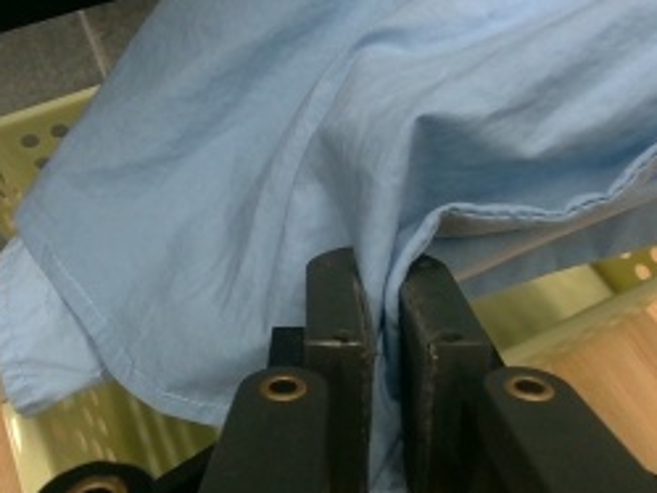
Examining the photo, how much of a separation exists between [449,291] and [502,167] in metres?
0.026

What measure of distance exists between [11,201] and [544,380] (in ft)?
0.890

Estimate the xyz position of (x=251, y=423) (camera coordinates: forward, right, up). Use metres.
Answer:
(0.063, -0.008, -0.020)

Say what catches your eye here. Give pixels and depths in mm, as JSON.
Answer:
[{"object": "cloth", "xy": [397, 98], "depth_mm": 98}, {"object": "basket", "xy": [80, 436], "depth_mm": 214}]

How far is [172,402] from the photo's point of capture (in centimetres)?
12.1

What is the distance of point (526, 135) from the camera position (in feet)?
0.318

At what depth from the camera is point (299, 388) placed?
0.070 metres

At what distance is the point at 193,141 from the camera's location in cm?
15.1

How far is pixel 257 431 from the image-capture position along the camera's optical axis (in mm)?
62

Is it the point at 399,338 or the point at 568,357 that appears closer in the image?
the point at 399,338

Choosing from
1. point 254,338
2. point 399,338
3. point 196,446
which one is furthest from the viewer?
point 196,446

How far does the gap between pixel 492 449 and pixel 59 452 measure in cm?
17.6

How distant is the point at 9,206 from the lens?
0.874 feet

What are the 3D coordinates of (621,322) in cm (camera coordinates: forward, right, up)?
(29.9, 15.3, -4.0)

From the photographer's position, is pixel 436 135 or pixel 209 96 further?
pixel 209 96

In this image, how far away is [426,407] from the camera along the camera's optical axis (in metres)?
0.076

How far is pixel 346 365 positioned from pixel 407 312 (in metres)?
0.015

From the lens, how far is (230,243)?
0.422 ft
